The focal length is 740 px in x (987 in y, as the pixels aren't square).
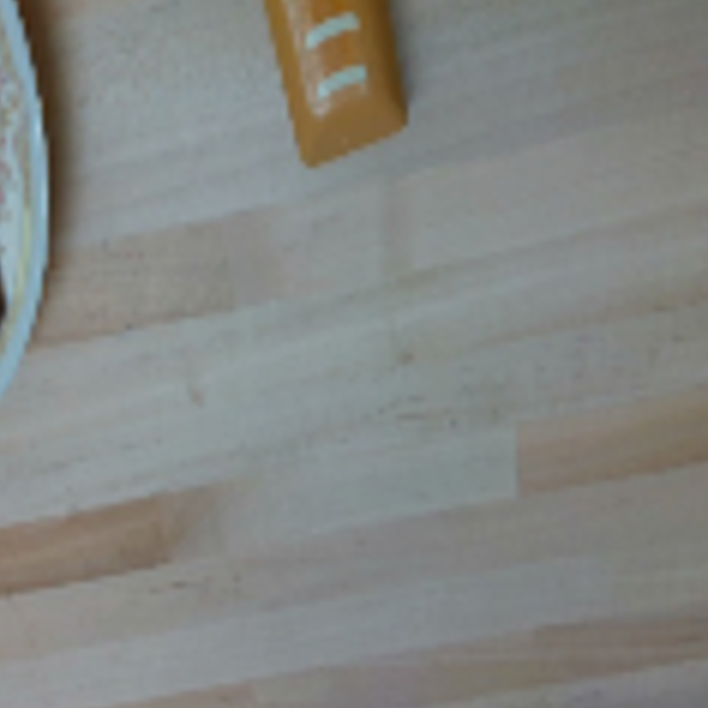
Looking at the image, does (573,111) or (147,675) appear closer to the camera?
(573,111)

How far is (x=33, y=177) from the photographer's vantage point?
33.3cm

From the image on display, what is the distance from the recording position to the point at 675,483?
390 mm

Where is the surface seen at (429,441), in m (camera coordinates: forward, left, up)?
(0.385, -0.039, -0.034)

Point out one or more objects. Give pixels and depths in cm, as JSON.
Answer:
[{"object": "bread", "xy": [333, 63], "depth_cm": 29.7}]

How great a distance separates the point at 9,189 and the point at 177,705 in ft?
0.81

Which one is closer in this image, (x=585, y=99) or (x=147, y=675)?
(x=585, y=99)

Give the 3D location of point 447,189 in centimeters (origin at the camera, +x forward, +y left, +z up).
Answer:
(33.8, -4.2, 5.6)

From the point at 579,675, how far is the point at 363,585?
0.445 ft

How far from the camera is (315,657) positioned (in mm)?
437

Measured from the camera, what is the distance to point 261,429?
385 millimetres

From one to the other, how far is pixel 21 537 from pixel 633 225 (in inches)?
13.45

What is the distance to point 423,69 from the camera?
32.0 centimetres

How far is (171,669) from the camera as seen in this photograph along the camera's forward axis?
1.452ft

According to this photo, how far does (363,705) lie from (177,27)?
1.000 feet

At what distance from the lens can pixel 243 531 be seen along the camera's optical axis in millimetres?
407

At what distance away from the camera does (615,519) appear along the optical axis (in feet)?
1.31
